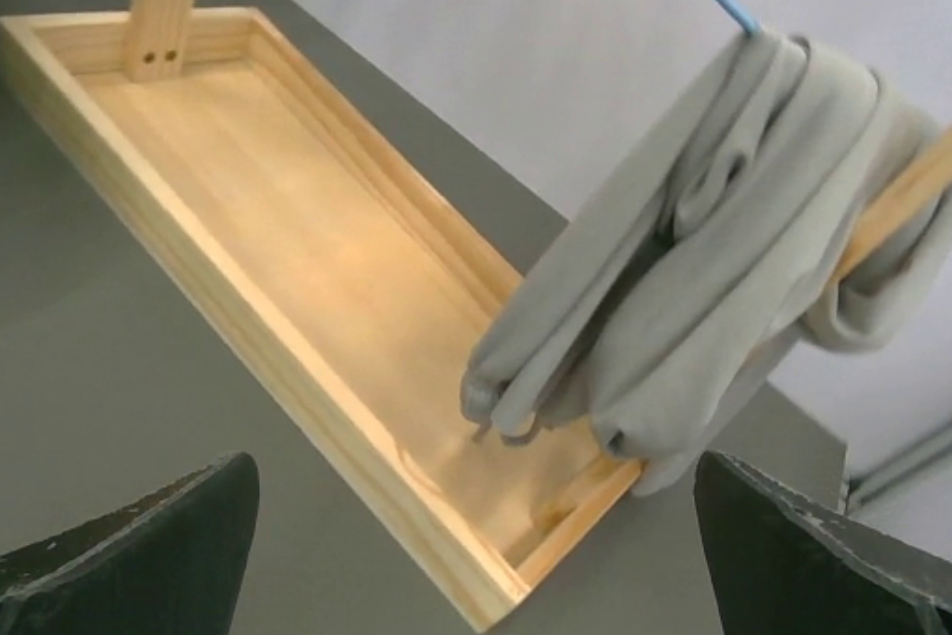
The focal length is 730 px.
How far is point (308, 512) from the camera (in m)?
0.473
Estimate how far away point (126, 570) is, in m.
0.094
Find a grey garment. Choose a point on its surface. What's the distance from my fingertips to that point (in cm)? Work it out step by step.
Where the fingertips would meet: pixel (476, 466), depth ~ 14.9 cm
Grey garment: pixel (687, 277), depth ~ 34.4 cm
Forward = object depth - fingertip depth = 34.4 - 14.9 = 19.5 cm
Right of the fingertips ~ 9.5 cm
Down from the fingertips ~ -6.2 cm
Straight-line distance = sqrt(forward**2 + right**2 + down**2) = sqrt(19.5**2 + 9.5**2 + (-6.2)**2) = 22.6 cm
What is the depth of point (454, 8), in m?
0.776
